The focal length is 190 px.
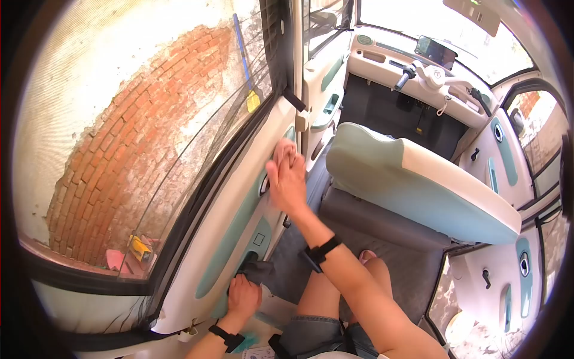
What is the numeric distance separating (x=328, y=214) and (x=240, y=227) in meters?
0.555

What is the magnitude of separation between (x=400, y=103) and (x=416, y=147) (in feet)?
4.051

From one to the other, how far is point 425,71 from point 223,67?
1404 mm

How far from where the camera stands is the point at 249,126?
0.351 m

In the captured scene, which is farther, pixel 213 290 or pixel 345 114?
pixel 345 114

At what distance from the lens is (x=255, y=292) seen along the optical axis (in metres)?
0.393

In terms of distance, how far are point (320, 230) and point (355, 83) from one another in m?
1.119

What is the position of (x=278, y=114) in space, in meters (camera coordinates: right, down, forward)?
(-0.033, -0.138, 0.393)

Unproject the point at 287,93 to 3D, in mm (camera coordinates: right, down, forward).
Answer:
(-14, -191, 393)

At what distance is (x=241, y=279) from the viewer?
41.3 centimetres

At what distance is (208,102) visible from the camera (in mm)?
1283

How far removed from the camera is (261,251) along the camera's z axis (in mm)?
465

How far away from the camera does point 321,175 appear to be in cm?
112.3

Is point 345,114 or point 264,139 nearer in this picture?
point 264,139

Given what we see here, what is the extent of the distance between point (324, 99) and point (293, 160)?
1.260 ft

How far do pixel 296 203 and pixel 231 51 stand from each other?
143.4cm

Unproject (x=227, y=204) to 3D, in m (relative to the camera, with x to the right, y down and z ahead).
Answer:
(-0.116, 0.049, 0.308)

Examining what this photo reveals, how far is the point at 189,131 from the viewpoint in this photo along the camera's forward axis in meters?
1.226

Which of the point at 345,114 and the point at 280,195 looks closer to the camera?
the point at 280,195

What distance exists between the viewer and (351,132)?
14.83 inches

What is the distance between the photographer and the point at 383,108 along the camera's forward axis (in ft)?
3.996
